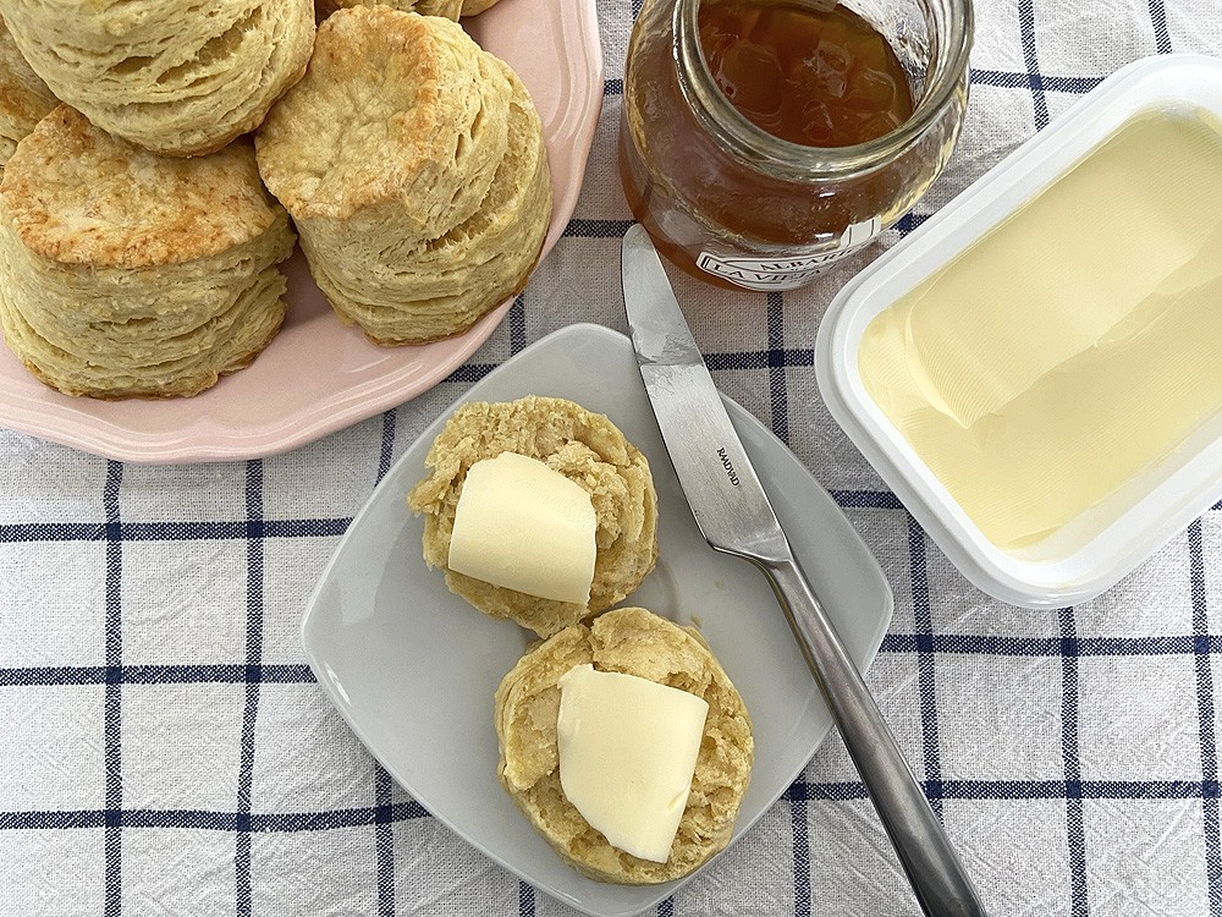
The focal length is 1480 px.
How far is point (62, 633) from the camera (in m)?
0.420
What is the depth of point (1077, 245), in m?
0.394
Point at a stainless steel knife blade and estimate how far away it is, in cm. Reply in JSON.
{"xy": [694, 412], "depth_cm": 40.4}
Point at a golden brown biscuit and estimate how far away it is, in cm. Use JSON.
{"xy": [452, 257], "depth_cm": 36.6}
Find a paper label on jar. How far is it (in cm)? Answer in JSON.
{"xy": [786, 267], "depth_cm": 38.4}
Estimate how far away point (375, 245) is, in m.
0.358
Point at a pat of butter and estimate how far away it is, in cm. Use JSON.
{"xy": [628, 756], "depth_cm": 37.6}
